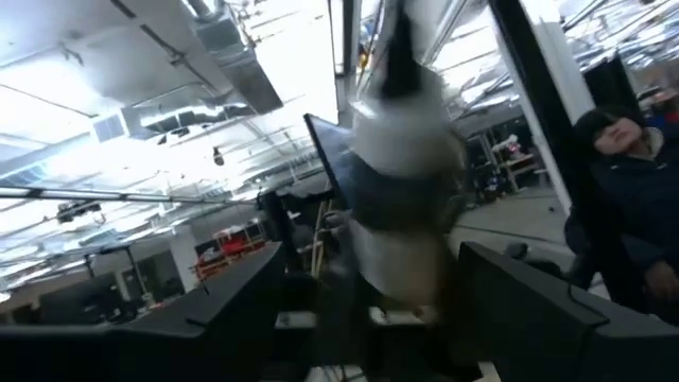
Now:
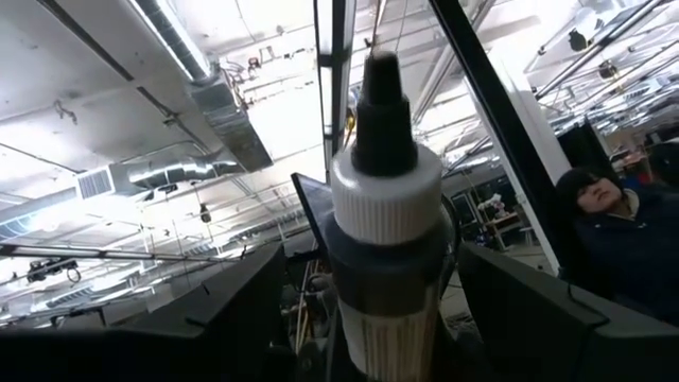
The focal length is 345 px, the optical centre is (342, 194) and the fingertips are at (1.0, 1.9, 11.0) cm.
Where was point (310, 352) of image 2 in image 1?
[327, 280]
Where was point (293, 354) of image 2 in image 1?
[311, 279]
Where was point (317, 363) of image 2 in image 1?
[335, 287]
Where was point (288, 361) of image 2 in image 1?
[307, 287]
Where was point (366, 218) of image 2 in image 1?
[386, 149]
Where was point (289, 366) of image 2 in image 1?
[308, 291]
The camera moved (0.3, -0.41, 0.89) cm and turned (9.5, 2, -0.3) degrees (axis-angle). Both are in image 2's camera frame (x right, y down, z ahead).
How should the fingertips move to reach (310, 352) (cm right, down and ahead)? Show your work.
Match in image 1: (327, 280)
Lens distortion: small, but there's too little parallax to triangulate reliably
Estimated depth ≈ 18.5 cm
Right of the camera = (x − centre x) × depth ÷ focal length = (310 − 342) × 18.5 ÷ 345 = -1.7 cm
Down from the camera = (y − centre y) × depth ÷ focal length = (352 − 194) × 18.5 ÷ 345 = 8.5 cm
Offset = (right, down, depth) − fingertips = (-1.7, 8.5, 18.5) − (1.0, 1.9, 11.0) = (-2.7, 6.6, 7.5) cm
Between the fingers? no
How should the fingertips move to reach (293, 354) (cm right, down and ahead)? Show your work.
Match in image 1: (311, 279)
Lens distortion: small, but there's too little parallax to triangulate reliably
Estimated depth ≈ 20.8 cm
Right of the camera ≈ -3.0 cm
Down from the camera ≈ 9.8 cm
Offset = (right, down, depth) − fingertips = (-3.0, 9.8, 20.8) − (1.0, 1.9, 11.0) = (-4.0, 7.9, 9.8) cm
Between the fingers? no
